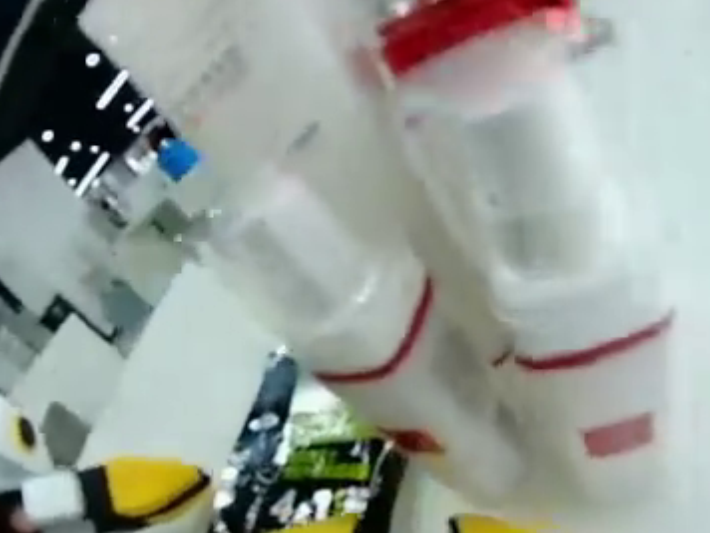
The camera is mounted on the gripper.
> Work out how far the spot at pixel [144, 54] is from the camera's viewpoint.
I'd say 8.1 cm.
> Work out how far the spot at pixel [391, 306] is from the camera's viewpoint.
I'd say 7.9 cm.
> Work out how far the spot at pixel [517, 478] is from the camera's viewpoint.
I'd say 11.2 cm.
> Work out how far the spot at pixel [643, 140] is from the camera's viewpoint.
I'd say 20.1 cm.
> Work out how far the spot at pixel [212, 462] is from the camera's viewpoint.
I'd say 22.2 cm.
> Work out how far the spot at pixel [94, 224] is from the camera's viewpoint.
I'd say 332.8 cm.
